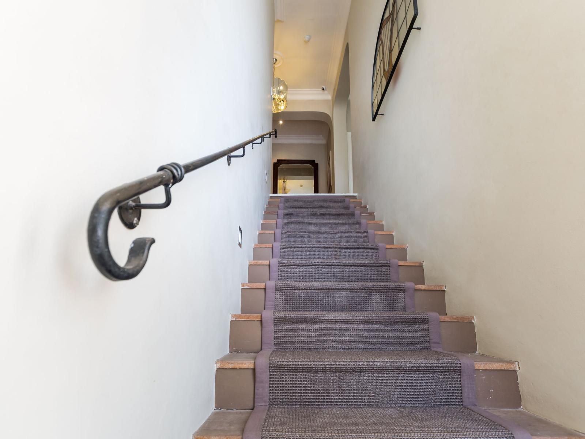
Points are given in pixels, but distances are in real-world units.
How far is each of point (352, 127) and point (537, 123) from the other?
4183 mm

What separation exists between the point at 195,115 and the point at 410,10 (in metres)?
2.11

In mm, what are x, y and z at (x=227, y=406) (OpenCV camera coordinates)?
(-250, 725, 1479)

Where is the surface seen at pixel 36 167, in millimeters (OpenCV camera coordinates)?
(-332, -67, 495)

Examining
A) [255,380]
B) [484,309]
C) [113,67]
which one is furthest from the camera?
[484,309]

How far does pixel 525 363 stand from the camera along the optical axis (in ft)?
4.81

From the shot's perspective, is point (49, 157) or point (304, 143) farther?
point (304, 143)

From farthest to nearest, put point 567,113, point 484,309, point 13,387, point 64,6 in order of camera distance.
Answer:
point 484,309 > point 567,113 > point 64,6 > point 13,387

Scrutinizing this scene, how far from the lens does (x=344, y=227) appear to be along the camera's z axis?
355cm

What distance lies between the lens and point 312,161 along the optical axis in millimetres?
10289

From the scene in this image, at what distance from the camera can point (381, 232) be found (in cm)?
316

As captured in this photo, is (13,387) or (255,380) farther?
(255,380)

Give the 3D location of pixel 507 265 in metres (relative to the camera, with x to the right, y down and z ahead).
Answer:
(0.89, 0.19, 1.57)

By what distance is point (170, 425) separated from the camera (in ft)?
3.26

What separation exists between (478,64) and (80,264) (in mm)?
1892

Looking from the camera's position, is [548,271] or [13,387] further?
[548,271]

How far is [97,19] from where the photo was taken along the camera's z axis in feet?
2.13

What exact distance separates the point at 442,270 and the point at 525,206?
2.64 ft

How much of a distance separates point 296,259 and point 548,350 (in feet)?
4.88

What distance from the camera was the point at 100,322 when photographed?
0.66 meters

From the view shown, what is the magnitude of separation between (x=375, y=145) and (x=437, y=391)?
9.05 feet

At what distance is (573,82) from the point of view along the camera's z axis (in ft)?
4.02

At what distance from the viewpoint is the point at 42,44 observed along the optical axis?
0.51 metres
